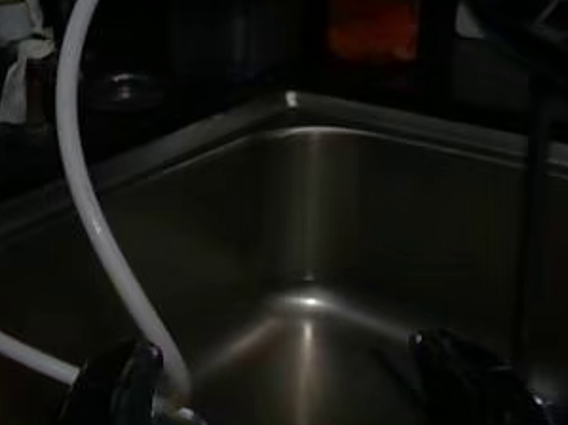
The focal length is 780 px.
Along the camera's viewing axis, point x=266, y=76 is 0.734 metres out.
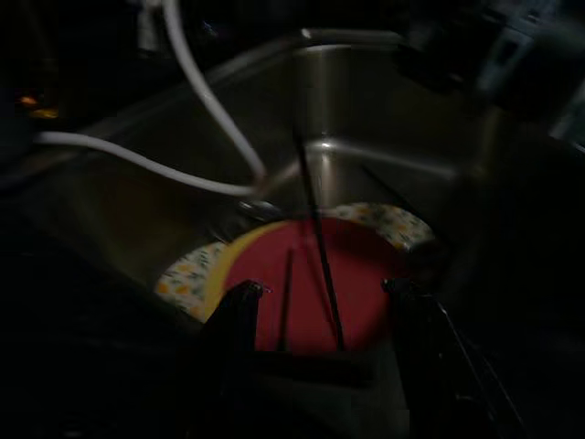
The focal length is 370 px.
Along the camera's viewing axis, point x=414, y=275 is 0.472 metres out.
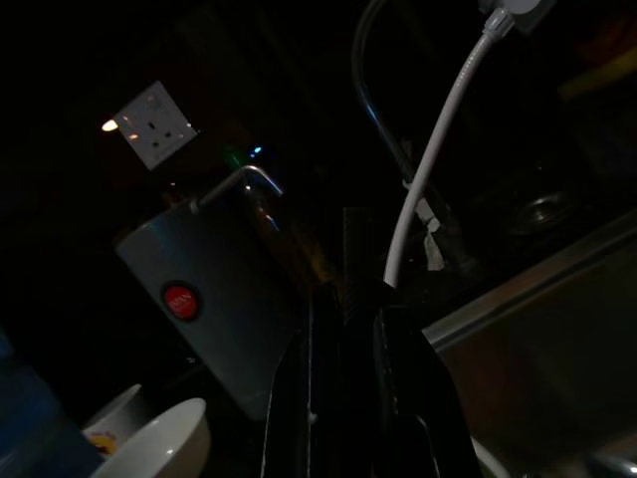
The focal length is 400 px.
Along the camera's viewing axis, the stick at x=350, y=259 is 0.104 metres out.
